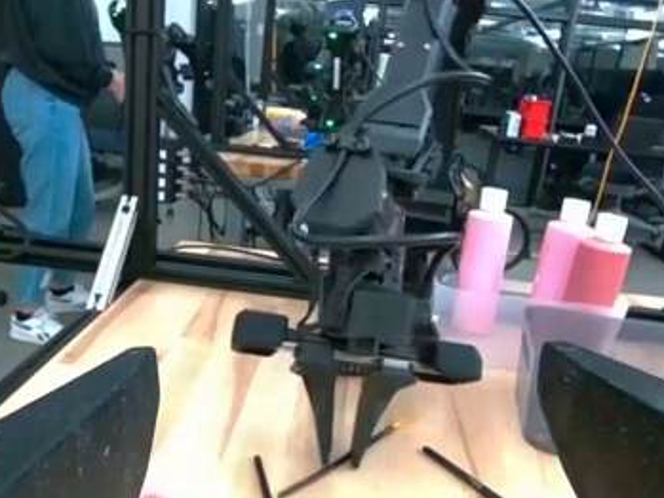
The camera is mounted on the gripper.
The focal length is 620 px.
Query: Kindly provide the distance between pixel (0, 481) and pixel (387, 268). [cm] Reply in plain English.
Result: 40.1 cm or so.
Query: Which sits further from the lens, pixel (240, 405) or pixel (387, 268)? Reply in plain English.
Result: I think pixel (240, 405).
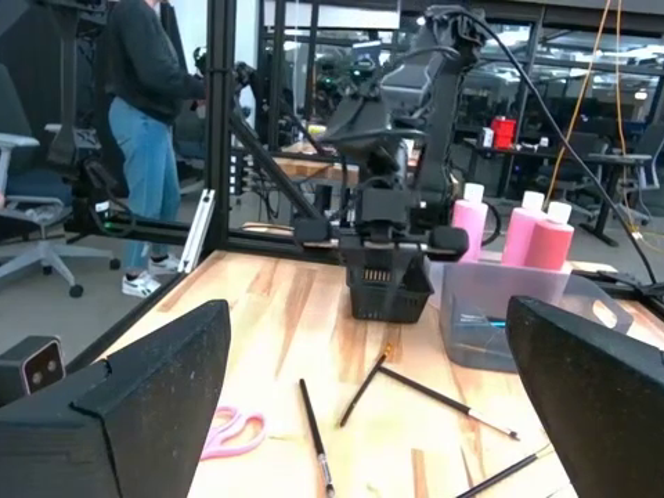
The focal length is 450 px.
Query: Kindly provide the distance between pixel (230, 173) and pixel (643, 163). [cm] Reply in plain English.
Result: 388.7 cm or so.
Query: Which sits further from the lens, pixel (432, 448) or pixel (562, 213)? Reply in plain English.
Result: I think pixel (562, 213).
